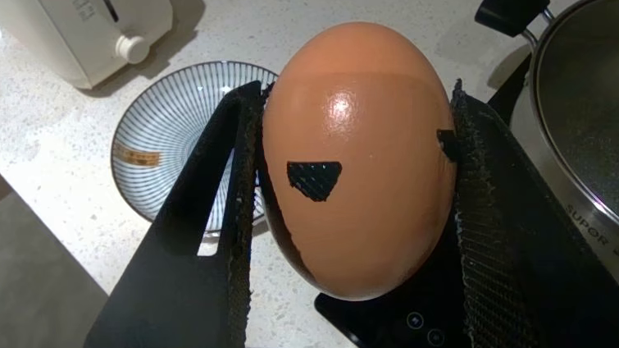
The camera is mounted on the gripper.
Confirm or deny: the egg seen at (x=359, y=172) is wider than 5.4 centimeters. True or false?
false
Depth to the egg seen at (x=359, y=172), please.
9.2 centimeters
